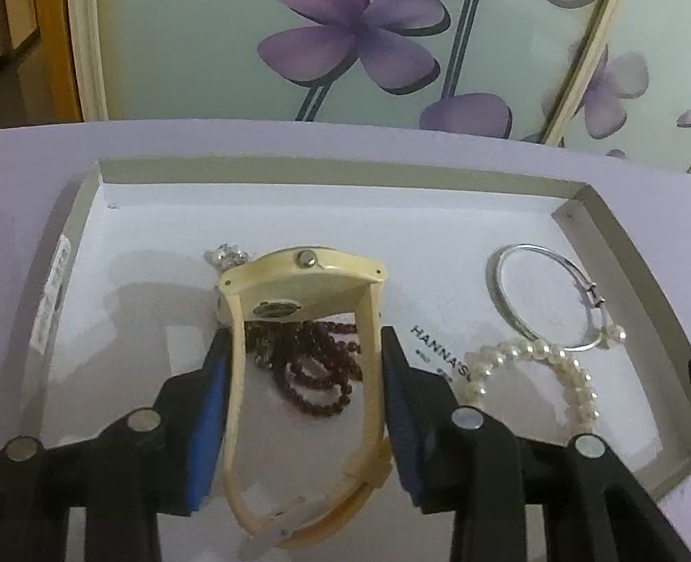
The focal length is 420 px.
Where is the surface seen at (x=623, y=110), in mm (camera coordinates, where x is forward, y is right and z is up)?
(773, 662, 371)

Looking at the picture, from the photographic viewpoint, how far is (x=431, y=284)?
0.649 feet

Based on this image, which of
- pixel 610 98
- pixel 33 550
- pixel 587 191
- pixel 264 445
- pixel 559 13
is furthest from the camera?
pixel 610 98

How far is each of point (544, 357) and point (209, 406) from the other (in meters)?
0.156

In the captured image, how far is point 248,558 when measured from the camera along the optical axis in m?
0.111

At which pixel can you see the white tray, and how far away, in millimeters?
[639,271], 210 millimeters

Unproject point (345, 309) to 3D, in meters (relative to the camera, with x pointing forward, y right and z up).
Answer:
(0.129, 0.000, -0.009)

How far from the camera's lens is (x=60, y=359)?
12.4 cm

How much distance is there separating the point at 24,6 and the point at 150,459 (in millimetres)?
2889

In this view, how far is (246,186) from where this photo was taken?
0.647 feet

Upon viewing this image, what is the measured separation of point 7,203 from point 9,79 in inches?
91.46

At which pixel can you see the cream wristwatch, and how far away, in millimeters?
(300, 310), 125 millimeters

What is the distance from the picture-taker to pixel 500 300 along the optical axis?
202 mm

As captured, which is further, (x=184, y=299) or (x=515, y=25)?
(x=515, y=25)

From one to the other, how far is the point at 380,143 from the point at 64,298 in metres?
0.210

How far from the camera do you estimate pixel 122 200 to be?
0.592 feet

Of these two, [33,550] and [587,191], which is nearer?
[33,550]

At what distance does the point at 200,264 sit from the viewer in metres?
0.176

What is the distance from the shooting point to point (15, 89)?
4.878 feet
